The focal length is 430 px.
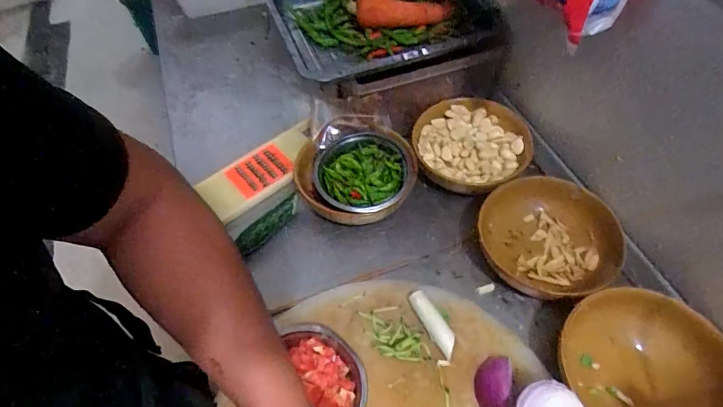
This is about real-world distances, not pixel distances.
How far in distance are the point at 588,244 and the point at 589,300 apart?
11.7cm

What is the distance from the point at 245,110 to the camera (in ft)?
2.69

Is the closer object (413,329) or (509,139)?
(413,329)

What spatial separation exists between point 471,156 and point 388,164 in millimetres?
151

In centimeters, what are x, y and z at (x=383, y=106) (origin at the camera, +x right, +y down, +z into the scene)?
(3.6, -15.9, 69.4)

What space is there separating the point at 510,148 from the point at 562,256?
7.68 inches

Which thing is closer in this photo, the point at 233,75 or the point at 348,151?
the point at 348,151

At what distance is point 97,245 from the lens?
0.35 metres

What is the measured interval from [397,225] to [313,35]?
1.135 ft

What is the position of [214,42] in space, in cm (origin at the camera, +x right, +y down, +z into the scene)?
(-33.9, -37.0, 98.3)

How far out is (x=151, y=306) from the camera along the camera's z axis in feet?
1.19

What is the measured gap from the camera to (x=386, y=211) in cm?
61.5

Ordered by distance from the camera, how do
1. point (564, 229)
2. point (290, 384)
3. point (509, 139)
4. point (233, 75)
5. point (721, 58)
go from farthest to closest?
point (233, 75) > point (509, 139) > point (564, 229) > point (721, 58) > point (290, 384)

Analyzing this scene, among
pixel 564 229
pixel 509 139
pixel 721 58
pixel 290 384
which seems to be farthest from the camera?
pixel 509 139

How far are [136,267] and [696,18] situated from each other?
659 millimetres

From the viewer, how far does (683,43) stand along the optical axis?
0.53m

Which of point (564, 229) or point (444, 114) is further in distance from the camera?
point (444, 114)

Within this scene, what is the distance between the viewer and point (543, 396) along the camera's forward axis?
1.488 feet

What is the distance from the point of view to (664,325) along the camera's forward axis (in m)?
0.52

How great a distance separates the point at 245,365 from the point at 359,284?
271 mm

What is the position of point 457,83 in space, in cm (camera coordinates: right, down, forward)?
(15.9, -19.9, 70.4)

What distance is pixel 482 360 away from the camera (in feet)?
1.74

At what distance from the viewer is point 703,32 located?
0.51 m
